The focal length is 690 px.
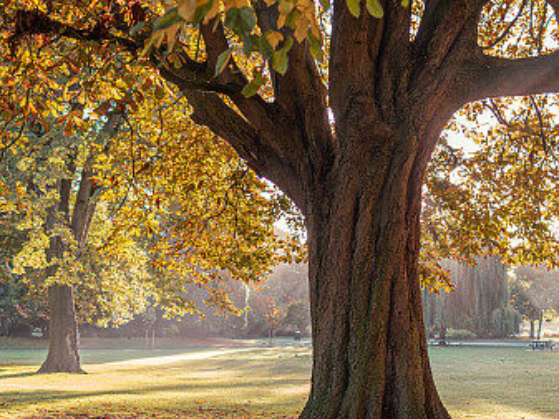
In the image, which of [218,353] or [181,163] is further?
[218,353]

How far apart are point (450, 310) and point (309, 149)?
139 feet

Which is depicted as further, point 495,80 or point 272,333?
point 272,333

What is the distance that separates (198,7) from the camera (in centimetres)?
245

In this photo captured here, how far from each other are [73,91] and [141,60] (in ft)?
6.13

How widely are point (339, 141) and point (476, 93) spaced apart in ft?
5.57

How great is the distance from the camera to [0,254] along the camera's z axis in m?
29.3

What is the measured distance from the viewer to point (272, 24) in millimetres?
7400

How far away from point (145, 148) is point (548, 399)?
11.3 m

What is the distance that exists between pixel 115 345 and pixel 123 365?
25.3m

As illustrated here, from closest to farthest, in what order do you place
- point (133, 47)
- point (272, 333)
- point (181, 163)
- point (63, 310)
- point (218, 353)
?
point (133, 47), point (181, 163), point (63, 310), point (218, 353), point (272, 333)

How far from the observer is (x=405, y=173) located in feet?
24.6

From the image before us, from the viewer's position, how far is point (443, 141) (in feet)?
42.3

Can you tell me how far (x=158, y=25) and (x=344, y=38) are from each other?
544cm

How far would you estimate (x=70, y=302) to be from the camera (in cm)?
2523

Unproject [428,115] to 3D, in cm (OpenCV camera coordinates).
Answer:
(166, -103, 762)

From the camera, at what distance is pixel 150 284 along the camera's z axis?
26.3 m

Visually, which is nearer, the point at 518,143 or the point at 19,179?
the point at 518,143

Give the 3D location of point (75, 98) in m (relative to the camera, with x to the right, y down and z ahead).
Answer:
(-2.32, -1.25, 8.51)

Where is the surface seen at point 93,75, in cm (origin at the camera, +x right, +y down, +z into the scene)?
(-204, -147, 825)

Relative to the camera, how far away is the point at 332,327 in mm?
7516

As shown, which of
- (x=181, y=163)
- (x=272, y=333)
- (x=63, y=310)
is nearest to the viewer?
(x=181, y=163)

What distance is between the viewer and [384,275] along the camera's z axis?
24.1 feet
